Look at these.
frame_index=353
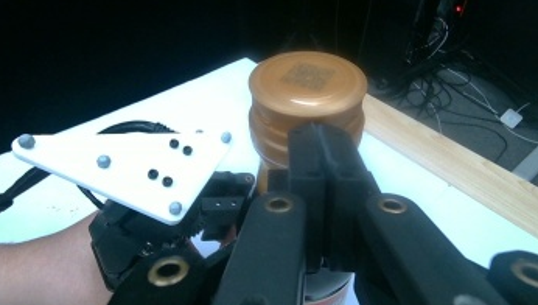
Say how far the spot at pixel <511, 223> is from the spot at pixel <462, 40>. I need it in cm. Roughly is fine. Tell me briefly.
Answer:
~174cm
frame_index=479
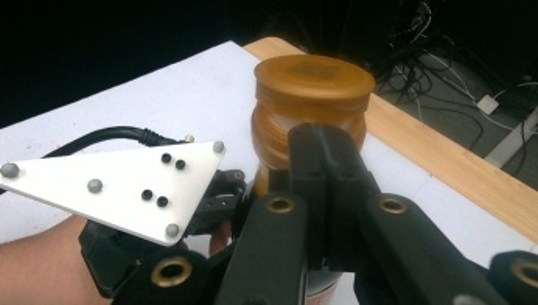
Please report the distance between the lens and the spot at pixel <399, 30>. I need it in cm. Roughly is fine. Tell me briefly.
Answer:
166cm, roughly.
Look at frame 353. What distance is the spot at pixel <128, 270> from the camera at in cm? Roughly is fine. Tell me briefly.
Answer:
The spot at pixel <128, 270> sits about 18cm away.
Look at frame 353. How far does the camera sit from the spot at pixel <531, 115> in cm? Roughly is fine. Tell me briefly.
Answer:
I'd estimate 147cm.
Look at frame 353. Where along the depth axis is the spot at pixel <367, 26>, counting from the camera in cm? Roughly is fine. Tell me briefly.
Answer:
About 165cm.
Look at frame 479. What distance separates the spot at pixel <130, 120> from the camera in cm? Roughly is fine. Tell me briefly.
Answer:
Depth: 45cm.
